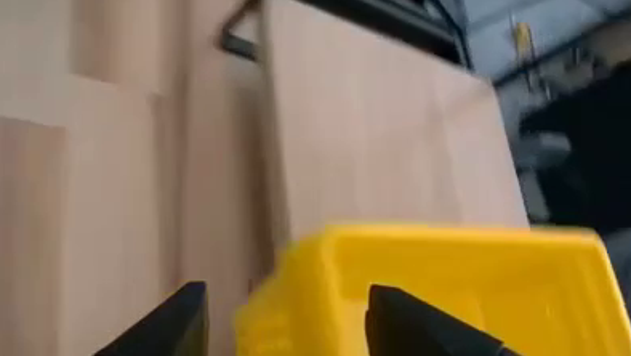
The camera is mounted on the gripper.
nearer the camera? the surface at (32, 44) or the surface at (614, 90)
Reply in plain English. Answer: In this photo, of the surface at (32, 44) and the surface at (614, 90), the one closer to the camera is the surface at (32, 44).
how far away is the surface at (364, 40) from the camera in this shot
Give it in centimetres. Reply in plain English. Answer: The estimated depth of the surface at (364, 40) from the camera is 31.0 cm.
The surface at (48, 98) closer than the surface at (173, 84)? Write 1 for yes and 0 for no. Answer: 1
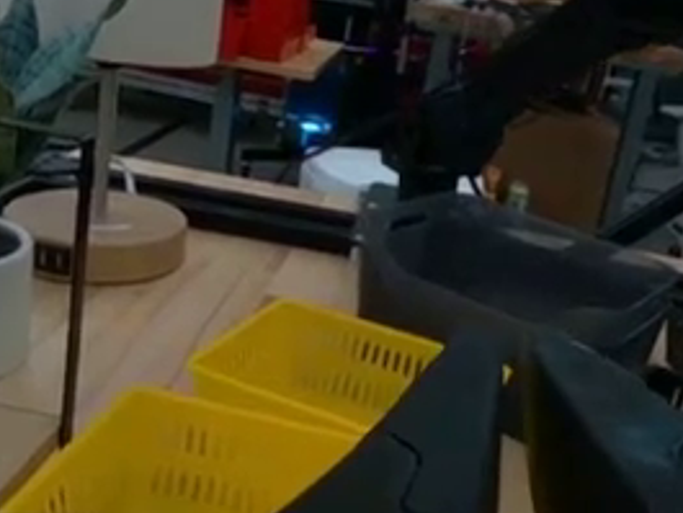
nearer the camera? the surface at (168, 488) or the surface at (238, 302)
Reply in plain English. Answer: In this photo, of the surface at (168, 488) and the surface at (238, 302), the one closer to the camera is the surface at (168, 488).
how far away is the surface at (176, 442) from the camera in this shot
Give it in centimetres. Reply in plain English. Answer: The estimated depth of the surface at (176, 442) from the camera is 39.2 cm.
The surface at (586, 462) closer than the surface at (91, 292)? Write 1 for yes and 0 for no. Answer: 1
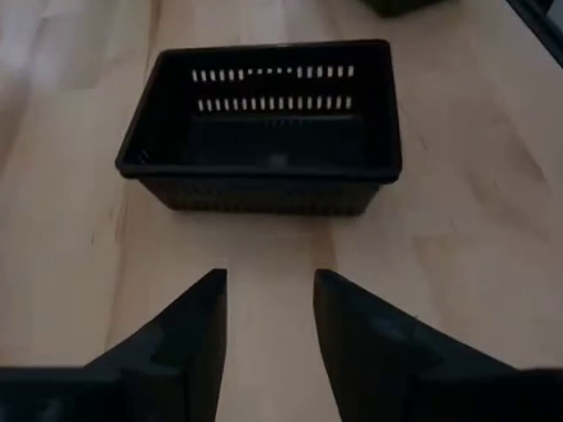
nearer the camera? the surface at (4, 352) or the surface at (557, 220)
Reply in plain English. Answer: In this photo, of the surface at (4, 352) and the surface at (557, 220), the one closer to the camera is the surface at (4, 352).
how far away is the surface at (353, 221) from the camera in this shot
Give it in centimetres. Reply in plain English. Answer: The estimated depth of the surface at (353, 221) from the camera is 29.3 cm.
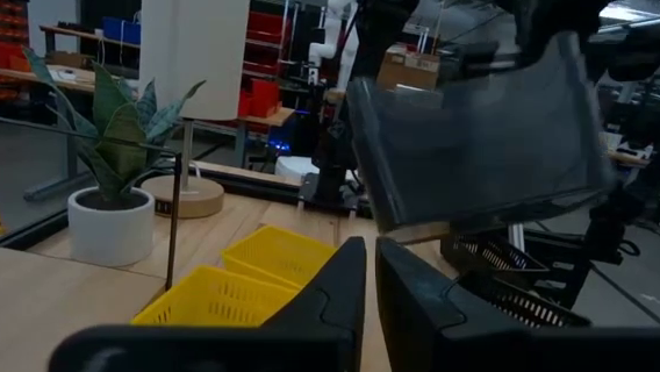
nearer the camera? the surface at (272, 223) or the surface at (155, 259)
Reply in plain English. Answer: In this photo, of the surface at (272, 223) and the surface at (155, 259), the one closer to the camera is the surface at (155, 259).
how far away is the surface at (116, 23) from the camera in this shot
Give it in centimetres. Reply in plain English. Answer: The estimated depth of the surface at (116, 23) from the camera is 400.6 cm.
